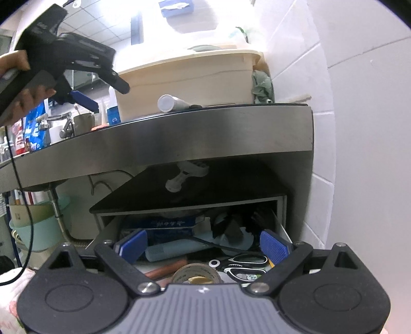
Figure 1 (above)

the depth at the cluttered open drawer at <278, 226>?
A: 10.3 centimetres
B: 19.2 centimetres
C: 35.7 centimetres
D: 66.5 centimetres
C
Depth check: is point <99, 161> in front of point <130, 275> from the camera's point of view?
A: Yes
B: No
B
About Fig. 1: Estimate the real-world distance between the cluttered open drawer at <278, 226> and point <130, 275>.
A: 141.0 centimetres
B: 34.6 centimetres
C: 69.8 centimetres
B
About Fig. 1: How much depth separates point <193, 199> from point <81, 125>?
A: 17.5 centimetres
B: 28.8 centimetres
B
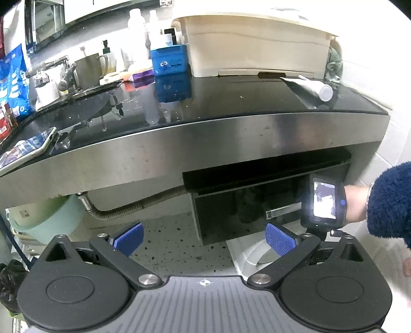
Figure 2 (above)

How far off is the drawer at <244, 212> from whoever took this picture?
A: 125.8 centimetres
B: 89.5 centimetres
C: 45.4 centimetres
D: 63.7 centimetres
C
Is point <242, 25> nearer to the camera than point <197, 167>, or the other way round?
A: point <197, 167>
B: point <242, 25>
A
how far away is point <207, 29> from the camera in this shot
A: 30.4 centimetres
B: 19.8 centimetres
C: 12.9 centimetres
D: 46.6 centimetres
A
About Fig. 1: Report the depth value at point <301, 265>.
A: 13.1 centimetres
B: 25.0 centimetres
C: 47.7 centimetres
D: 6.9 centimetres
D
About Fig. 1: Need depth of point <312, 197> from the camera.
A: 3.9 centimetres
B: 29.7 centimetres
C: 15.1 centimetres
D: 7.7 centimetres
B
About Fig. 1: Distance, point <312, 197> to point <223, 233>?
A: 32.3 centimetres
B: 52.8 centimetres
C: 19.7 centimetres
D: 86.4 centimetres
C
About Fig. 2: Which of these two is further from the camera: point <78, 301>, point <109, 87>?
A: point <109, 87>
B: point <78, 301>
A
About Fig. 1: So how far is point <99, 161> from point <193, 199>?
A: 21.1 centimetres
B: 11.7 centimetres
A
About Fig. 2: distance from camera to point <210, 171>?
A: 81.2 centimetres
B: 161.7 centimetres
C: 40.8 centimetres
C
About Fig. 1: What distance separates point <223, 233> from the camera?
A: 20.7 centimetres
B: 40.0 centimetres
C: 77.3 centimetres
B
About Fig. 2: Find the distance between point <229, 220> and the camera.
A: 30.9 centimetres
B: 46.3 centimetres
B
